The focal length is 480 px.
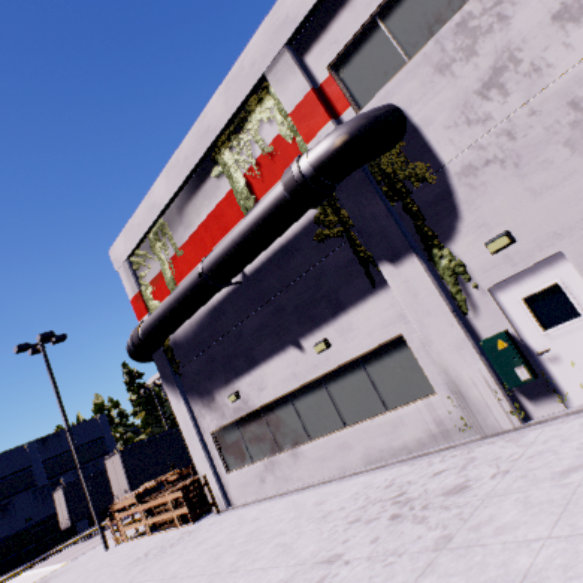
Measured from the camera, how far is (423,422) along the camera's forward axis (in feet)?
37.8

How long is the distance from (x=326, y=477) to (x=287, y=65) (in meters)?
11.1

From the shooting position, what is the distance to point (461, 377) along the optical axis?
34.3 ft

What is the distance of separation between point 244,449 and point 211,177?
9.05m

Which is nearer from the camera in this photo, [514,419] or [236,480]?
[514,419]

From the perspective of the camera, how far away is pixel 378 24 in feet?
33.9

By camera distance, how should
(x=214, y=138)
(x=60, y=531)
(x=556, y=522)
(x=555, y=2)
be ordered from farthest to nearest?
(x=60, y=531) > (x=214, y=138) > (x=555, y=2) > (x=556, y=522)

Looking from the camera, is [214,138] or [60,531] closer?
[214,138]

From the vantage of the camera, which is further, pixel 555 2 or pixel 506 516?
pixel 555 2

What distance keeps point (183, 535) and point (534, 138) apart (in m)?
14.5

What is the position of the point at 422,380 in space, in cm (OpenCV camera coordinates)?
(289, 195, 1147)

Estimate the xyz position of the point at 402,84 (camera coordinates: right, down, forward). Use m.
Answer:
(2.34, -4.46, 10.15)

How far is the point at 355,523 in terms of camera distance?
27.7ft

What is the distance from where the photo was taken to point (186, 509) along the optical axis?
16.7 metres

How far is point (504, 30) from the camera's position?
8.72m

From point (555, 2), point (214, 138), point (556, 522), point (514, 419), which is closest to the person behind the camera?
point (556, 522)

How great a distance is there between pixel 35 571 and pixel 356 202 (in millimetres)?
33343

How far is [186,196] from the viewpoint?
52.1 ft

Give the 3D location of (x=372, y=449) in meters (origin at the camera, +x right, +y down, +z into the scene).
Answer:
(1.95, 3.86, 12.64)

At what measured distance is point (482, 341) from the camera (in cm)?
1004

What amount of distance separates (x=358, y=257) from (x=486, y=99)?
435cm

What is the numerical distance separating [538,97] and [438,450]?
7.38 meters

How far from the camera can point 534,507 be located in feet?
19.5
